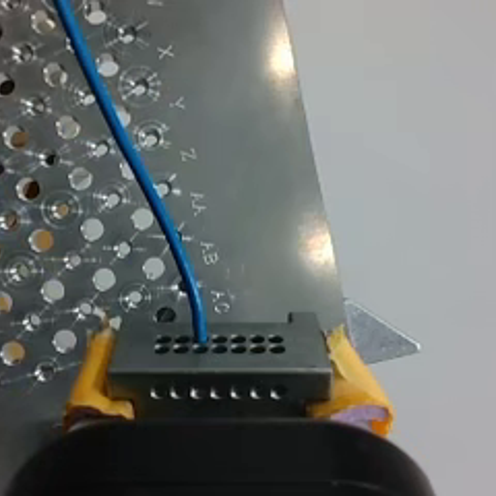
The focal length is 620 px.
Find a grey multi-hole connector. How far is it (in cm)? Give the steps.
Location: (257, 373)
Endpoints: (108, 376), (329, 361)
Size in the image = sqrt((329 - 108)^2 + (376 - 361)^2) = 222 px
Actual size: about 4.3 cm
Distance = focal length * actual size / size in the image = 620 * 4.3 / 222 = 12.0 cm
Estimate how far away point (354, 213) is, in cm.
27.5
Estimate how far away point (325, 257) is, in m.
0.252
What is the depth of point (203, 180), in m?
0.246
